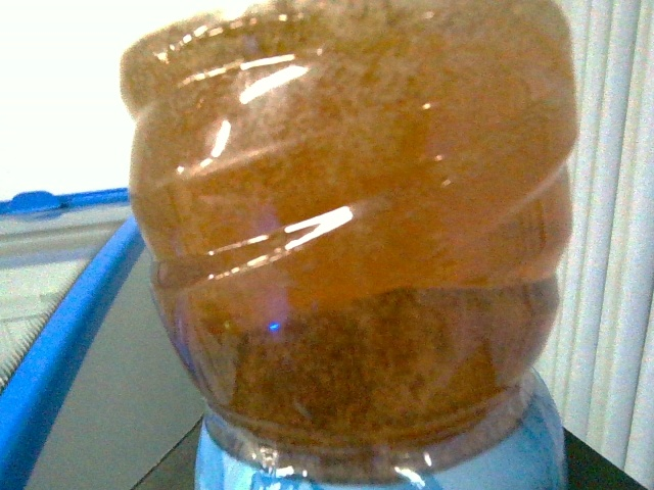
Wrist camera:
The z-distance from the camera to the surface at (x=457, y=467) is 8.1 centimeters.
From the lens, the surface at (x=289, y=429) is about 10.5 centimeters away.
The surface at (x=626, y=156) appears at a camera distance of 33.1 centimeters.
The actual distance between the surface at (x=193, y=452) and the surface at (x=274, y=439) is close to 2.5 centimeters.
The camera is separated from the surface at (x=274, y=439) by 8.3 centimeters.
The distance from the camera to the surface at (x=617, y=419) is 38.3 centimeters.
